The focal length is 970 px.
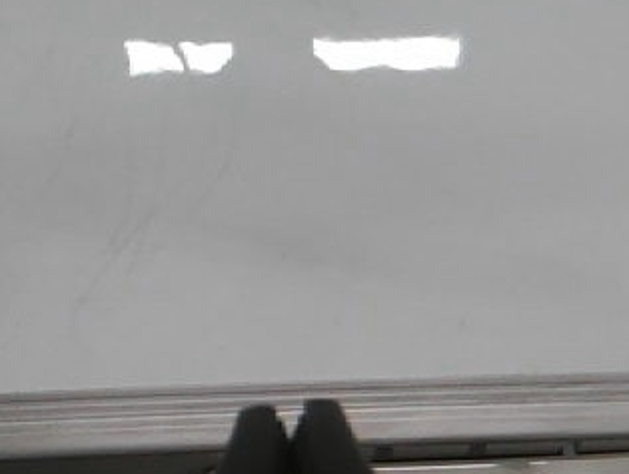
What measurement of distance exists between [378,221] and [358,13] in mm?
58

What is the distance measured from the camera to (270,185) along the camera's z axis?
27.2 cm

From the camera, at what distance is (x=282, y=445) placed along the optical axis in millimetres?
100

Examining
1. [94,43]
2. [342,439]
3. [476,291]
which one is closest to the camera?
[342,439]

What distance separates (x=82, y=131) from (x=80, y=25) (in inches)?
1.12

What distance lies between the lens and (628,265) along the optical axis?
0.920 feet

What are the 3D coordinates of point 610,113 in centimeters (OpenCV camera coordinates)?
(8.0, -3.4, 26.8)

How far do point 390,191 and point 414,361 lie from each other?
5.2 cm

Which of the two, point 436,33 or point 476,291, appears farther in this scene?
point 476,291

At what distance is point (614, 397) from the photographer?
292 mm

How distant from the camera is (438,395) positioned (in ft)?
0.952

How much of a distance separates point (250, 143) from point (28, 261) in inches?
2.81

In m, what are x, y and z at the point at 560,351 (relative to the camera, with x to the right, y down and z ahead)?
(0.071, 0.033, 0.287)

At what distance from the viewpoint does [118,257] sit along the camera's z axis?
0.275 m

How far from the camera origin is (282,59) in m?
0.262

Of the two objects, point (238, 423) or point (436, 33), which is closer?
point (238, 423)

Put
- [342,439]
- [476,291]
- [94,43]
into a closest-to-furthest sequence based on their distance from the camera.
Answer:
[342,439] → [94,43] → [476,291]

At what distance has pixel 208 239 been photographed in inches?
10.83

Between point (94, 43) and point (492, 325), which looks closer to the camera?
point (94, 43)

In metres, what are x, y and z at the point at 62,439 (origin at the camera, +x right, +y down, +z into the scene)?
(-0.073, 0.059, 0.286)

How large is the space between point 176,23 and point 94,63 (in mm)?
25

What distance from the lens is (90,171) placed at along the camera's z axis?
269 mm

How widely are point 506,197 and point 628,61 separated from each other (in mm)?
48
